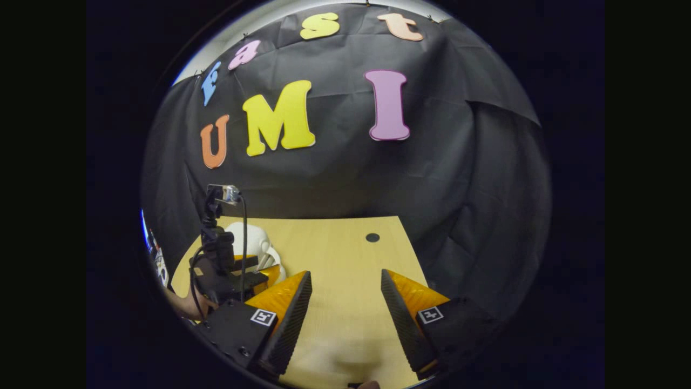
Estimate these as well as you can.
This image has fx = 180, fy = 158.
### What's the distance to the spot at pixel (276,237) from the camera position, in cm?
68.7 cm

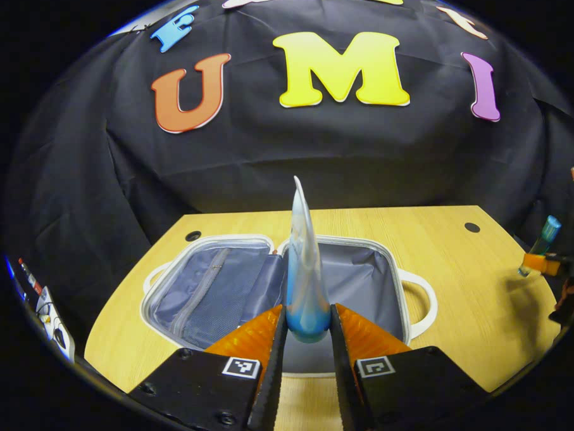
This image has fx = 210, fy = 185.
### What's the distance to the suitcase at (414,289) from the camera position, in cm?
29.2 cm

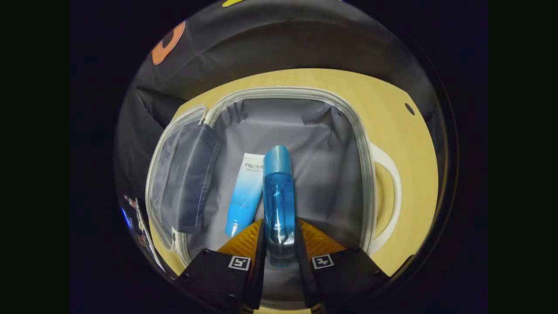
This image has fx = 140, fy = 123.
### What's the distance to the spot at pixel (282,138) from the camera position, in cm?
23.0 cm

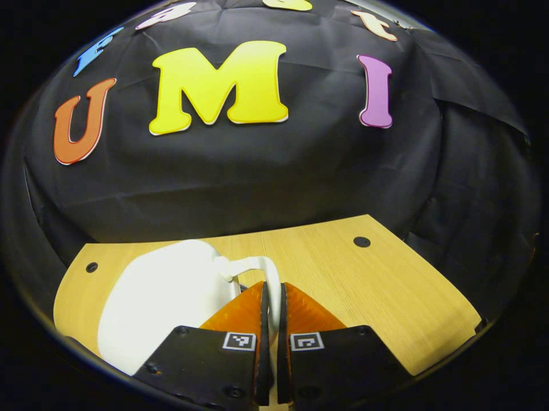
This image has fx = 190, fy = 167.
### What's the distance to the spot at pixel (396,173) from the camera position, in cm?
55.9 cm

